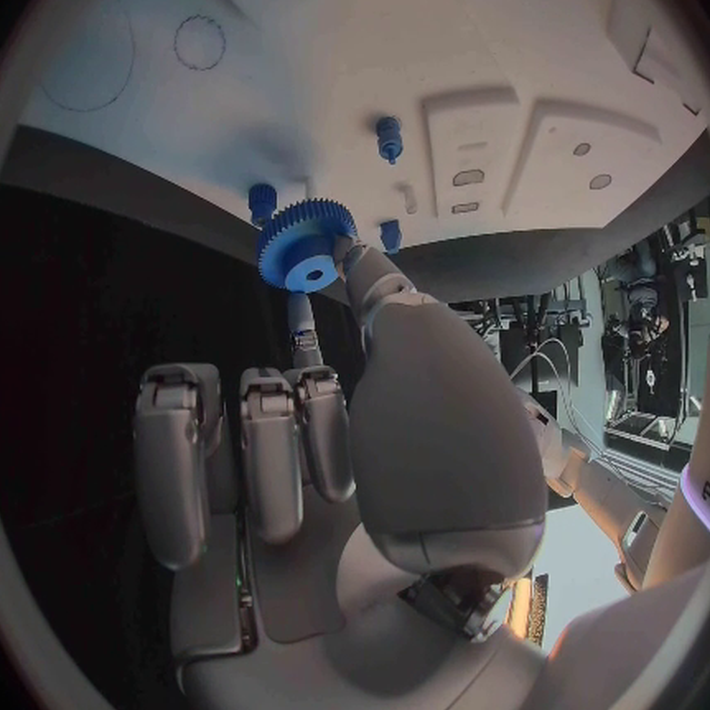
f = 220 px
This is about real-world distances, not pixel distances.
<question>how far is it point (x=453, y=223) to point (x=491, y=251)</question>
<answer>11.9 centimetres.</answer>
<question>How far away from the viewer does point (x=508, y=350) sit?</question>
<answer>115.7 centimetres.</answer>
<question>Is distance camera to point (x=287, y=173) smaller than 24 centimetres? Return a boolean.</question>
<answer>True</answer>
<question>How far back from the lens is point (x=453, y=223)?</question>
<answer>19.0 centimetres.</answer>
<question>I'd like the distance from the camera to point (x=269, y=175).</question>
<answer>12.8 centimetres.</answer>
<question>In three-dimensional space, how far apart are point (x=486, y=188) and point (x=287, y=173)?</question>
<answer>15.0 centimetres.</answer>
